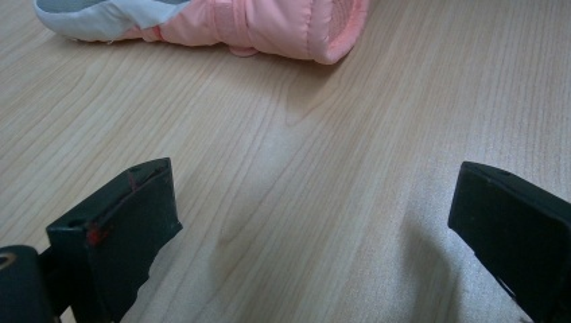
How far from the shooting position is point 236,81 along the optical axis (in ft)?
0.503

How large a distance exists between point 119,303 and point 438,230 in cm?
10.1

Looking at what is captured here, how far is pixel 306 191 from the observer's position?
11.8 centimetres

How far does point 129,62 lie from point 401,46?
154 millimetres

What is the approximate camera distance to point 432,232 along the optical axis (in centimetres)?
10.5

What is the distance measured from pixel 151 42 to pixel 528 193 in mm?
196

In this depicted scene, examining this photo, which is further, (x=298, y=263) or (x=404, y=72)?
(x=404, y=72)

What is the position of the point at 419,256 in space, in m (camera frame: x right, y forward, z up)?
(0.047, 0.101, -0.033)

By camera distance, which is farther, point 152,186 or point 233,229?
point 233,229

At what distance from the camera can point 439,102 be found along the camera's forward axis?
13.2 centimetres

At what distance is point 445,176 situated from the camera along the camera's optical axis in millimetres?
114

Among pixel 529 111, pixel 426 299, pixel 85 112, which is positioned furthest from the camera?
pixel 85 112

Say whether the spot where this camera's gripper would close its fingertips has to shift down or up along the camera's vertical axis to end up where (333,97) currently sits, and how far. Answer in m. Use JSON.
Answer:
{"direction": "up", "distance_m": 0.038}

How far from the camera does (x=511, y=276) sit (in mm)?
70

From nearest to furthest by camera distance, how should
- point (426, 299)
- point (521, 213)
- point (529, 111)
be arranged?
point (521, 213)
point (426, 299)
point (529, 111)

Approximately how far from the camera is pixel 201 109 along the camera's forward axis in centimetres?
14.6

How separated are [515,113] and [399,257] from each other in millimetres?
83

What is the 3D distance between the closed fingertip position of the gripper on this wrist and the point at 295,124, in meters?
0.033

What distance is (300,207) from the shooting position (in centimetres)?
11.5

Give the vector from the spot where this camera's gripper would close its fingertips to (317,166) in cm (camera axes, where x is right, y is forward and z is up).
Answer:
(0.4, 1.0, 0.6)

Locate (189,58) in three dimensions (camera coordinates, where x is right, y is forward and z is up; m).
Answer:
(-0.055, 0.167, 0.059)

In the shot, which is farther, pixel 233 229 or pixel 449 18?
pixel 449 18

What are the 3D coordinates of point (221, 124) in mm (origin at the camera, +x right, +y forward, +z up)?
(-31, 140, 18)

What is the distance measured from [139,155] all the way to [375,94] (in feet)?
0.377

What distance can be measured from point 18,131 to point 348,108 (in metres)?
0.173

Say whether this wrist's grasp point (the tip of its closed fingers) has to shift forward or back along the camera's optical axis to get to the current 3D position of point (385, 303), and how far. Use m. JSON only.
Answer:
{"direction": "back", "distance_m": 0.018}

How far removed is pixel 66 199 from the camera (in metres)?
0.130
